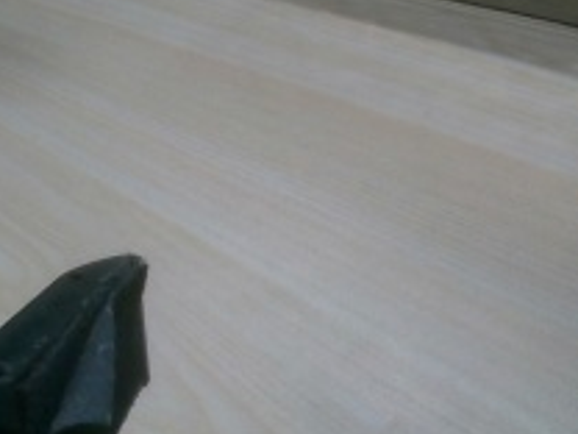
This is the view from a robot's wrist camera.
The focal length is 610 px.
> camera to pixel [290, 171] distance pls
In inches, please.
9 in.
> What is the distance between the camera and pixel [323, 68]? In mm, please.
256 mm.
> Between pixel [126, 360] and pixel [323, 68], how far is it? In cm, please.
19 cm.
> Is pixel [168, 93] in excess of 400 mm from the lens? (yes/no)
No.
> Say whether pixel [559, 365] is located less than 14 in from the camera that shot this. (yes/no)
Yes.
